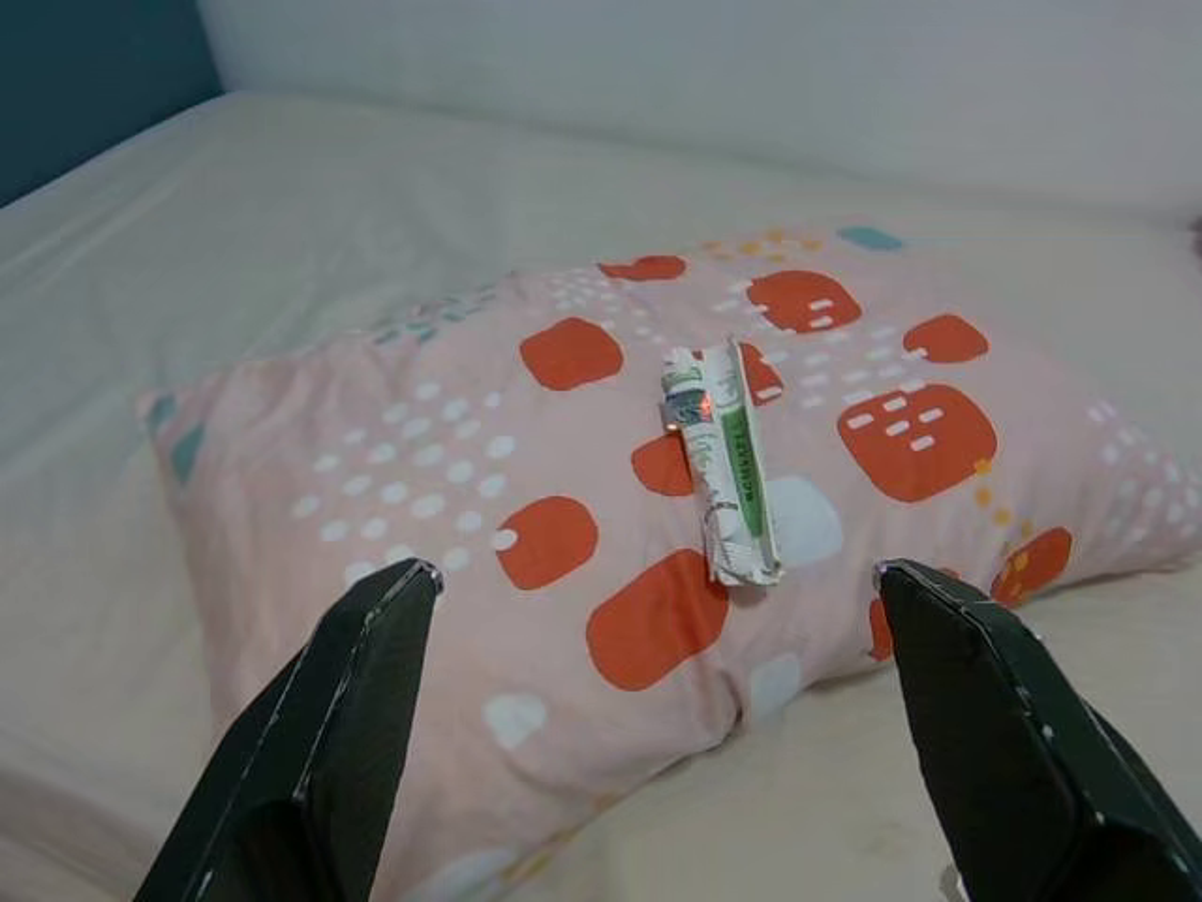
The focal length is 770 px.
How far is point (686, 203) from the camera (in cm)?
86.2
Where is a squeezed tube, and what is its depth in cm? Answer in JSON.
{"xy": [725, 461], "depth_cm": 38.7}
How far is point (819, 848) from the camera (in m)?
0.399
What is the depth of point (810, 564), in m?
0.378
